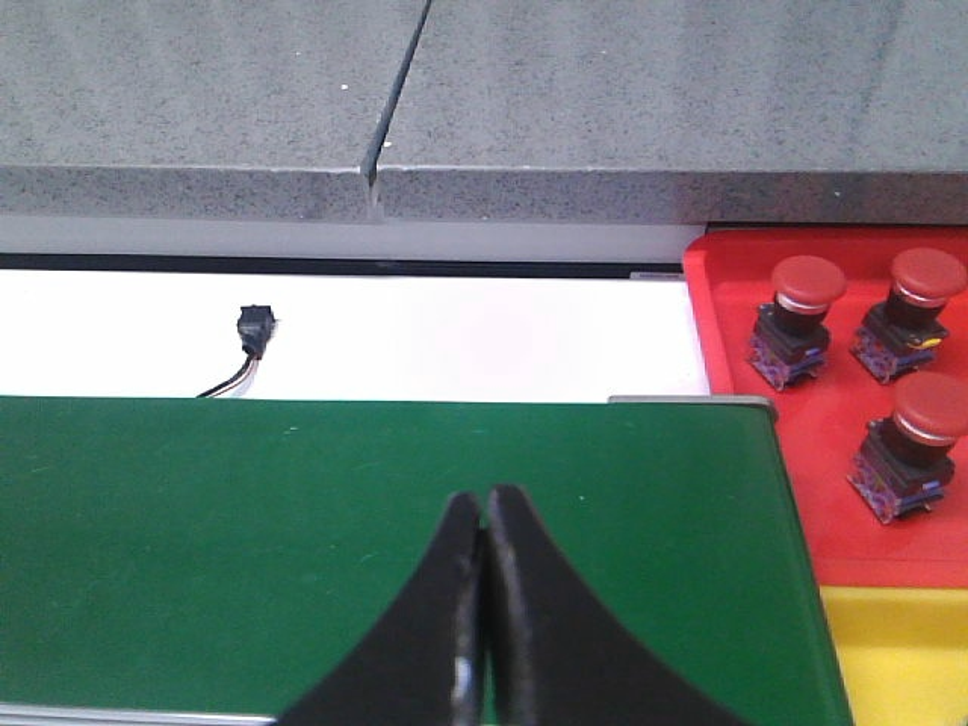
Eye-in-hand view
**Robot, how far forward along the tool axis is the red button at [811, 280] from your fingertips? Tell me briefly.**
Approximately 29.1 cm.

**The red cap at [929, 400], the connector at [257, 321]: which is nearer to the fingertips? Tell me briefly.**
It would be the red cap.

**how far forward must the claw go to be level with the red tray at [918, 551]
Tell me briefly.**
About 21.6 cm, forward only.

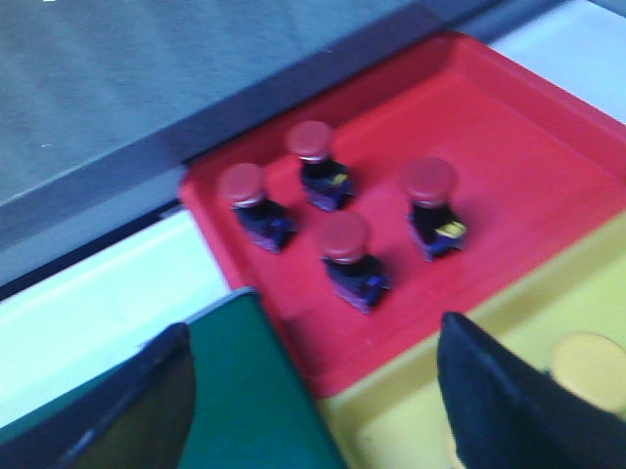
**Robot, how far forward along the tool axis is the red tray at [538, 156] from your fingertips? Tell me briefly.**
Approximately 30.7 cm.

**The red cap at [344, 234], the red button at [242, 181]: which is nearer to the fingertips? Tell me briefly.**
It would be the red cap.

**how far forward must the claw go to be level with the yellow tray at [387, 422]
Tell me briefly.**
About 14.8 cm, forward only.

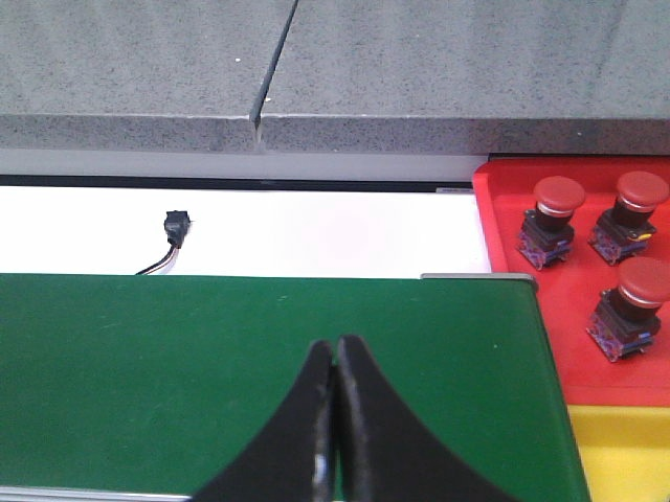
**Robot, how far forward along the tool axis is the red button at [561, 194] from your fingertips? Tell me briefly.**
Approximately 29.1 cm.

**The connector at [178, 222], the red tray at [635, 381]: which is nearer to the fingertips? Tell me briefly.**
It would be the red tray.

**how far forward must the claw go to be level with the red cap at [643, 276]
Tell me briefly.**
About 21.5 cm, forward only.

